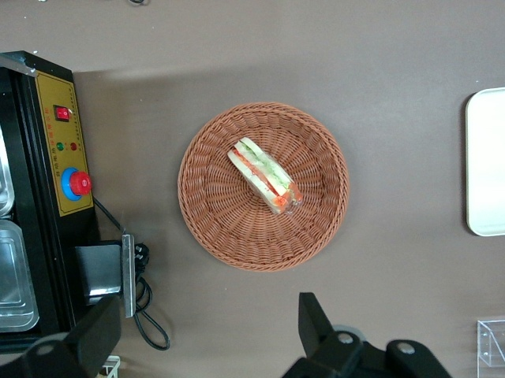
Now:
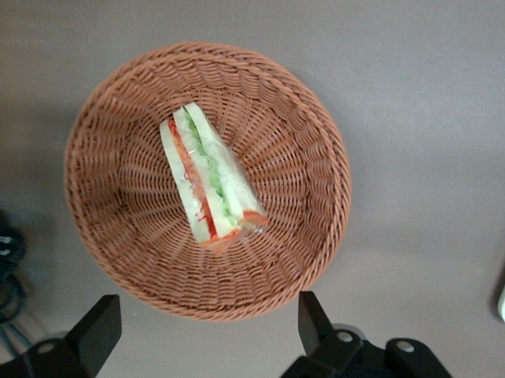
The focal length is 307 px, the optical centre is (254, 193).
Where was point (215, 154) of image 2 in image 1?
[266, 158]
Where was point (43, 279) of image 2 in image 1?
[161, 277]
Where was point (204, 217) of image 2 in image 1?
[270, 189]
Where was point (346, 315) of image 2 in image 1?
[368, 255]
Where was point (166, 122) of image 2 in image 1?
[231, 151]
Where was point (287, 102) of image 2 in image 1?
[297, 124]
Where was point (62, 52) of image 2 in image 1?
[162, 127]
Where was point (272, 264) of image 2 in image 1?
[311, 226]
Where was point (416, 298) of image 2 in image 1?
[412, 232]
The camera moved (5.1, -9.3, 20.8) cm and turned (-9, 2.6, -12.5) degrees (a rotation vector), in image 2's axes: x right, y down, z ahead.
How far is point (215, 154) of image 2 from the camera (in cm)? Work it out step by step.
Same point in image 1: (266, 158)
Lens distortion: small
Corrected for the turn = (266, 158) rotated by (9, -2.6, 12.5) degrees = (265, 110)
Parallax in x = 265 − 215 = 50 px
Pixels from centre = 265 − 254 = 11 px
Depth = (focal length × move right − pixels from centre × move ahead) / parallax = (307 × 5.1 − 11 × 20.8) / 50 = (1565.7 − 228.8) / 50 = 1336.9 / 50 = 26.7 cm
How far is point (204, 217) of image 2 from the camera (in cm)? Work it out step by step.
Same point in image 1: (270, 189)
Lens distortion: small
Corrected for the turn = (270, 189) rotated by (9, -2.6, 12.5) degrees = (262, 143)
Parallax in y = 143 − 217 = -74 px
Pixels from centre = 143 − 193 = -50 px
Depth = (focal length × move down − pixels from centre × move ahead) / parallax = (307 × (-9.3) − (-50) × 20.8) / (-74) = (-2855.1 − (-1040)) / (-74) = -1815.1 / (-74) = 24.5 cm
